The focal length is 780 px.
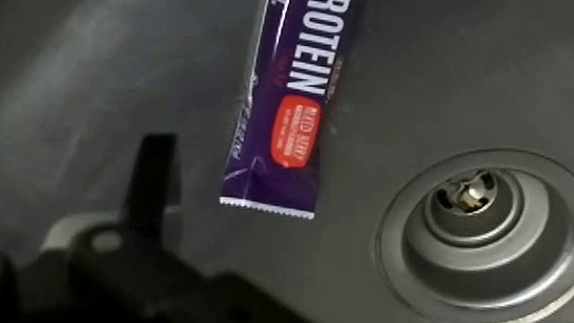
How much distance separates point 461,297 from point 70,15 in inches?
10.35

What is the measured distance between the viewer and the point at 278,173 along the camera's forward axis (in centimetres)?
37.3

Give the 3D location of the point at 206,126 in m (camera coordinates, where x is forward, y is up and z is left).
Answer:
(0.377, 0.017, 0.039)

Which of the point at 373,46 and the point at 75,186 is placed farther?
the point at 75,186

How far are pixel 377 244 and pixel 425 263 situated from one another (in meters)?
0.036

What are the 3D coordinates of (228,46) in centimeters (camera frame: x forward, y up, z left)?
(35.6, 5.3, 2.7)

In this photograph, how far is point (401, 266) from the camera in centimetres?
43.7

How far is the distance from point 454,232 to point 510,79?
99 millimetres

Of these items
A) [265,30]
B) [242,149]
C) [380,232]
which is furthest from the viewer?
[380,232]

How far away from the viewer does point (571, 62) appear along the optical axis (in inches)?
14.51

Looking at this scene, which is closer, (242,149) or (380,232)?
(242,149)

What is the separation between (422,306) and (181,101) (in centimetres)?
18.4

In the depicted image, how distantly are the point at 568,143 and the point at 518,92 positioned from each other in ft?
0.131

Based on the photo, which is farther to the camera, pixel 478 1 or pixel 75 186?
pixel 75 186

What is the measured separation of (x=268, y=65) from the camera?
0.346 metres

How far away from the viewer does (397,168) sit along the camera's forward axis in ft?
1.300

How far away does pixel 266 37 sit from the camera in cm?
34.4

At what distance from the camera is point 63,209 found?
39.6 cm

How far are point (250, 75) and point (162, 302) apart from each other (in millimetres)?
271

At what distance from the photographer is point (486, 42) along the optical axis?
362 millimetres

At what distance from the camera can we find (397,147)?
15.35 inches

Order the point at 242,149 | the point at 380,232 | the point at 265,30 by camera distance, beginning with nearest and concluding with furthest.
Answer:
the point at 265,30, the point at 242,149, the point at 380,232

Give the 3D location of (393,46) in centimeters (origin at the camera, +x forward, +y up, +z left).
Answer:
(36.1, 5.3, -4.9)
